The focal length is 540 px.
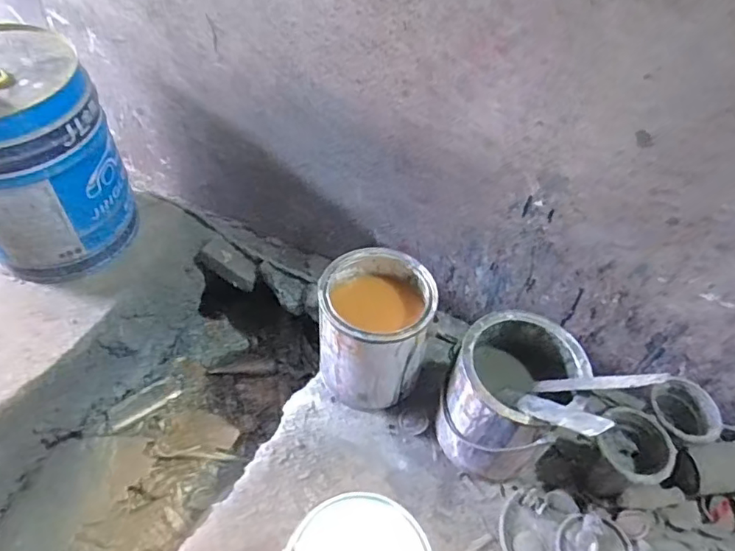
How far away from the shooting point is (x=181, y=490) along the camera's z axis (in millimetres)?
983

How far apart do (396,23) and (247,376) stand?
81.3cm

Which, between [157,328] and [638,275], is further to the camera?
[157,328]

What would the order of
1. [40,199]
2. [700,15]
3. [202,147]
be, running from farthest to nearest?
[202,147] → [40,199] → [700,15]

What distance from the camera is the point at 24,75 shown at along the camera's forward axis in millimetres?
816

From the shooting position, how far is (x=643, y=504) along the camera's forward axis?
2.507 ft

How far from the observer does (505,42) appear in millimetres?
600

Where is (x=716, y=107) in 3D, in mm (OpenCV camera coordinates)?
(358, -173, 554)

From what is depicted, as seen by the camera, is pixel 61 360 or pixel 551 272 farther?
pixel 61 360

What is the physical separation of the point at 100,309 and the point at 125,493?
1.114 feet

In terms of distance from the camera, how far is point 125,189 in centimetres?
102.5

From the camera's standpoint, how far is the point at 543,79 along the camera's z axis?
61.0cm

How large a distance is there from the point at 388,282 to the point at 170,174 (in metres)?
0.581

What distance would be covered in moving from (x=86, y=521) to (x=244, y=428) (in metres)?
0.312

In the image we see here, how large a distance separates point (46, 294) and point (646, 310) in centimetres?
101.6

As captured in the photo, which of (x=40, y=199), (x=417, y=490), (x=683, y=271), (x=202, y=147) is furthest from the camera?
(x=202, y=147)

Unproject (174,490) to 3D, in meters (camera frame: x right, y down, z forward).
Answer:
(-0.352, 0.392, 0.983)

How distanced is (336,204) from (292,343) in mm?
420

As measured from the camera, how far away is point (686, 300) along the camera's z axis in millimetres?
732

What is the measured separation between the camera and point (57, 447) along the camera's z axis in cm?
101.2

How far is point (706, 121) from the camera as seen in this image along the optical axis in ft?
1.866

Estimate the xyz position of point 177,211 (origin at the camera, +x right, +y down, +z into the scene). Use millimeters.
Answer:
(-392, -131, 1112)

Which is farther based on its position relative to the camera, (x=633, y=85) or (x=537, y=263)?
(x=537, y=263)
